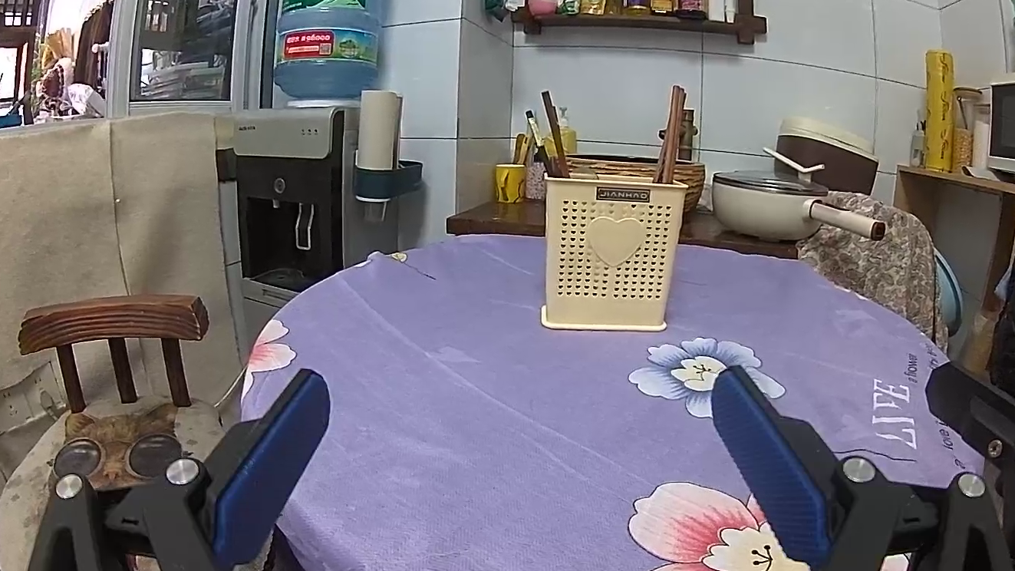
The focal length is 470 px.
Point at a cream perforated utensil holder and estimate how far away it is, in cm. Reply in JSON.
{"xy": [611, 231], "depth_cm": 45.1}
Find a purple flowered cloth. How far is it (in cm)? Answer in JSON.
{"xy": [517, 501], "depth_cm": 23.1}
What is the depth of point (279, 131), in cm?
90.7
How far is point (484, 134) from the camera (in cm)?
126.7
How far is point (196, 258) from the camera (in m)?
0.902
